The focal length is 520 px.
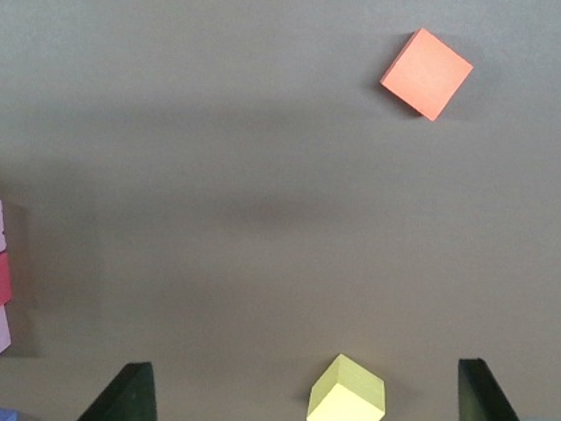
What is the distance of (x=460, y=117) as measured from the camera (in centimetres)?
51.2

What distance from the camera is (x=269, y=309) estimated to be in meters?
0.607

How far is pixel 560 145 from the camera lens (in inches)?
19.79

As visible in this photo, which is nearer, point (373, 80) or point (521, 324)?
point (373, 80)

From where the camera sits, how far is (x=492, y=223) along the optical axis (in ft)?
1.764

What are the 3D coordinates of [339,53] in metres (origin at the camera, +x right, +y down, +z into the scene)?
(0.060, -0.159, 0.513)

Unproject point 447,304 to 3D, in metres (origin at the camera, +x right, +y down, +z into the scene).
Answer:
(0.189, 0.106, 0.572)

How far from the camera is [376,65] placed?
510mm

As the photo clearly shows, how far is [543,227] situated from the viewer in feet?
1.739

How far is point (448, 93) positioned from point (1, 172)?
492 millimetres

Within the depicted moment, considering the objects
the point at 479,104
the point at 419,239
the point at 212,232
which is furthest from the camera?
the point at 212,232

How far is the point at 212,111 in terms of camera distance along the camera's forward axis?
55.2 cm

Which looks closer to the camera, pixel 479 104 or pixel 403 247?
pixel 479 104

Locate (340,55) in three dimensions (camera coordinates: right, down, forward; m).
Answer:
(0.061, -0.158, 0.514)

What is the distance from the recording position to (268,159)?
55.7 cm

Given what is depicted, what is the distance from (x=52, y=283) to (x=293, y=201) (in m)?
0.304

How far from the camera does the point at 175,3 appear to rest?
1.726ft

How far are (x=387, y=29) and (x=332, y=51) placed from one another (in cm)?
5.9

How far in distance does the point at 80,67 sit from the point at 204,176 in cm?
17.2

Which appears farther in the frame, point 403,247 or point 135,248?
point 135,248

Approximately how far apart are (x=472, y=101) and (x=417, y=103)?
3.32 inches

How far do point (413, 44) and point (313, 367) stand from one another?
38.4 centimetres

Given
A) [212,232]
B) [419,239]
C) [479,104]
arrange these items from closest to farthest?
1. [479,104]
2. [419,239]
3. [212,232]
